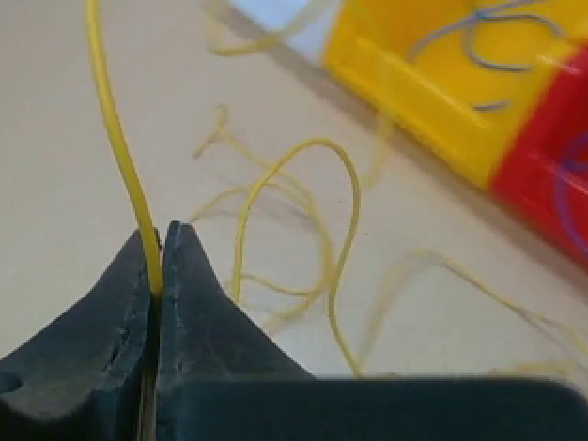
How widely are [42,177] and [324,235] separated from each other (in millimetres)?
183

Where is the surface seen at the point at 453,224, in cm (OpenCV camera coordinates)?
(7.7, 0.1, 38.1)

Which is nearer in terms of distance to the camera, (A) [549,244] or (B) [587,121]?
(B) [587,121]

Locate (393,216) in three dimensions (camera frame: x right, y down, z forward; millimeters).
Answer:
(49, -3, 389)

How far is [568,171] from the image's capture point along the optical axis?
1.085ft

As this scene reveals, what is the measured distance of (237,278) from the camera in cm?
38.6

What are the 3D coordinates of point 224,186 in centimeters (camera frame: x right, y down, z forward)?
(-4.0, -1.9, 41.8)

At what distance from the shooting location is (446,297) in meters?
0.362

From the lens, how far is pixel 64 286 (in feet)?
1.315

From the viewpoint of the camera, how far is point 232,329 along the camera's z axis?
0.093 m

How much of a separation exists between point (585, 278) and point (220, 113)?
8.52 inches

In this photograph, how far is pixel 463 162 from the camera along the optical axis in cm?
36.2

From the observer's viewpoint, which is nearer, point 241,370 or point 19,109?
point 241,370

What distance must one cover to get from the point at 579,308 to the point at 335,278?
0.108 metres

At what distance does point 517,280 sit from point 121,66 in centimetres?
28.5

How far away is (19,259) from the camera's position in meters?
0.416

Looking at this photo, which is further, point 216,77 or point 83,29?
point 83,29

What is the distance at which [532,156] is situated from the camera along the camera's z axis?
0.333 m

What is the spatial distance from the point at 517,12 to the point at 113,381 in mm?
421

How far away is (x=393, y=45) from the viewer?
0.429 m

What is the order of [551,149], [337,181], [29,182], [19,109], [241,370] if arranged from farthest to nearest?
[19,109], [29,182], [337,181], [551,149], [241,370]

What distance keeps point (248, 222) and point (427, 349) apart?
0.113 meters

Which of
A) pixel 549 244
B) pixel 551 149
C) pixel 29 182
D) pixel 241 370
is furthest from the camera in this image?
pixel 29 182
